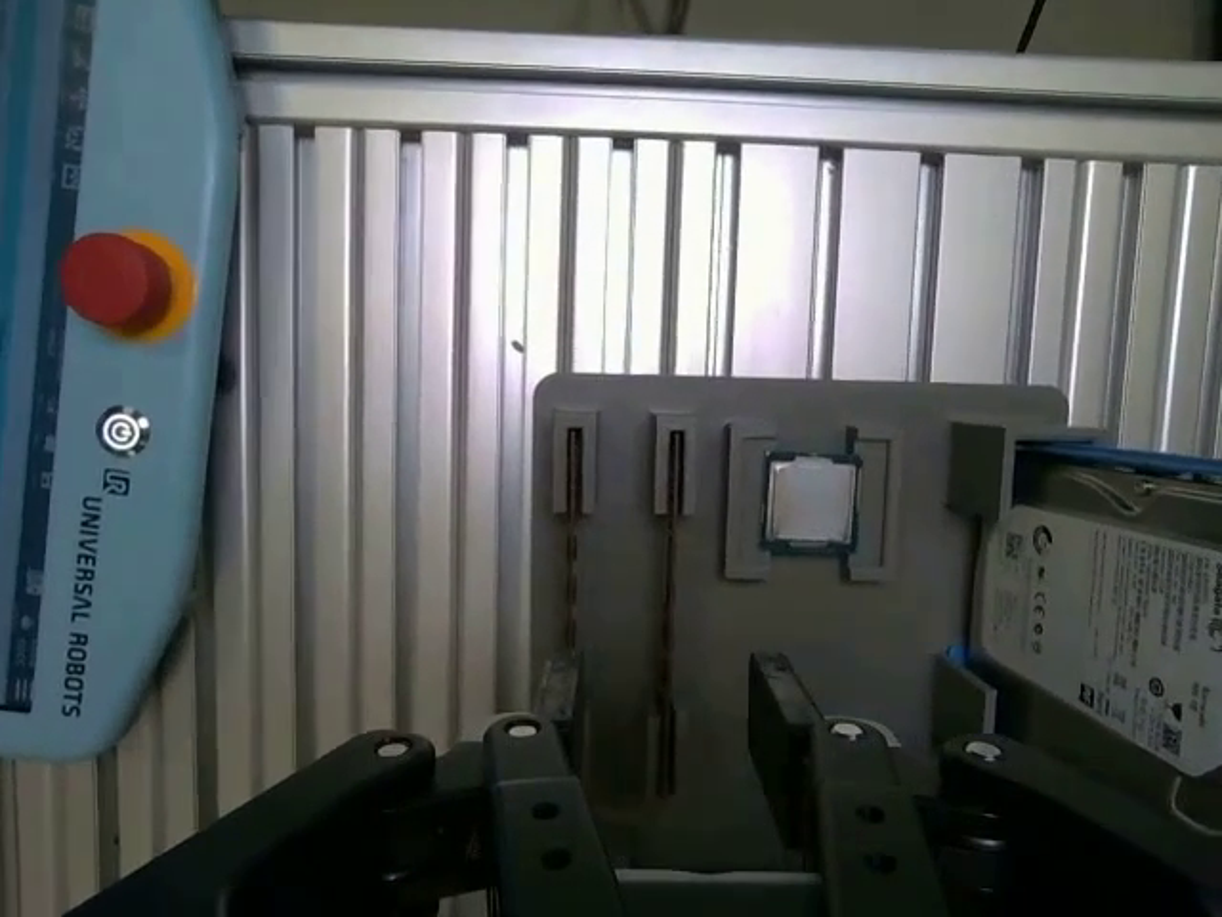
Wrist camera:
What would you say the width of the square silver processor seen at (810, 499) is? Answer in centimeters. It measures about 3.3 cm.
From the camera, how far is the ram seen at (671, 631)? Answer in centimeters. I'd estimate 28.9 cm.
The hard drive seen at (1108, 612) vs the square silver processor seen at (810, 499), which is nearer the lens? That's the hard drive.
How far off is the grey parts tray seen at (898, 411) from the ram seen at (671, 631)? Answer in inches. Just about 4.7 in.
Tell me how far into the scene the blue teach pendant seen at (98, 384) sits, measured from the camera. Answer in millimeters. The depth is 253 mm.
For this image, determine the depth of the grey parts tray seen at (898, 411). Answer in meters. Roughly 0.287 m.
